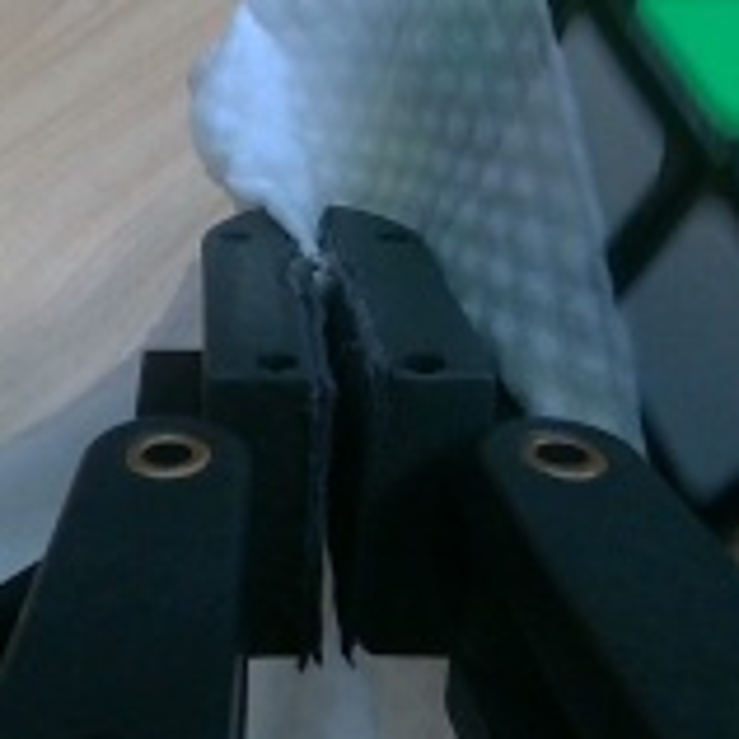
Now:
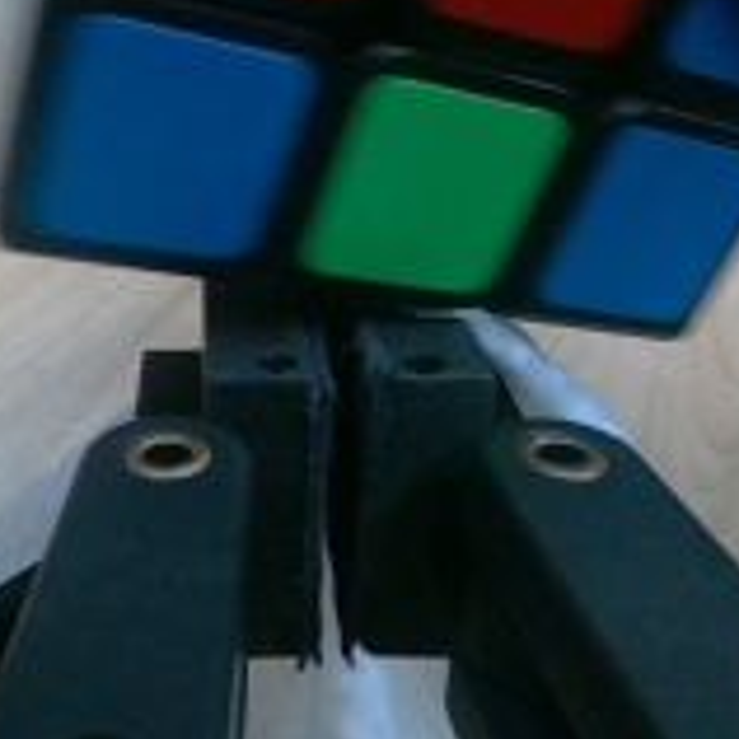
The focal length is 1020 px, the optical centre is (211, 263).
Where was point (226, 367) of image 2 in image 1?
on the gripper
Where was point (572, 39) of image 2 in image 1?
moved
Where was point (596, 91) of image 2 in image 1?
moved
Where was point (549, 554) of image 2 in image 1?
on the gripper
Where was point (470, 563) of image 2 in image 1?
on the gripper
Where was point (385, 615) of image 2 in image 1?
on the gripper
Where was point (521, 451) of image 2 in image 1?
on the gripper
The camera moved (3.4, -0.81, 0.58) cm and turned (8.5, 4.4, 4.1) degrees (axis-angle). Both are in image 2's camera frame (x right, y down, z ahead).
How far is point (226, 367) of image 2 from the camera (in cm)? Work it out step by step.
In image 1: it moves with the camera, so can't triangulate
Estimated depth ≈ 8.8 cm
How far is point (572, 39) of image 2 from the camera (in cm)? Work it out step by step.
In image 1: it moved, so can't triangulate
Estimated depth ≈ 5.6 cm
